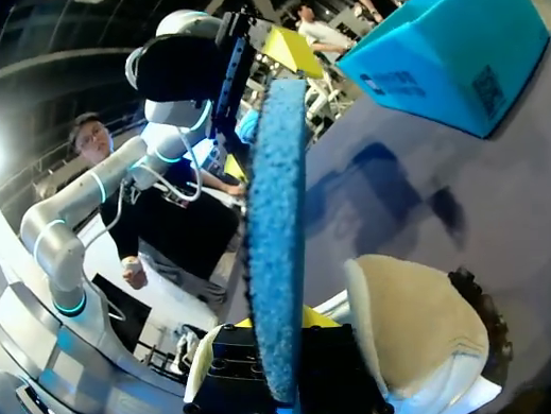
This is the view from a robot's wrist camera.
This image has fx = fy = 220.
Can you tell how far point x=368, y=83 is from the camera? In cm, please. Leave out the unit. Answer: 36.5
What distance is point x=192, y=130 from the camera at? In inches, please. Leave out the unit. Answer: 15.1
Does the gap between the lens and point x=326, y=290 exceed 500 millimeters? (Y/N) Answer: N
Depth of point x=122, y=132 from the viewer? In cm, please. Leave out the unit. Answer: 526.7
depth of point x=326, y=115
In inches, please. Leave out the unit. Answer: 119.1
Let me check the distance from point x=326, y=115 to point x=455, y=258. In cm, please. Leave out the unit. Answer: 326.6
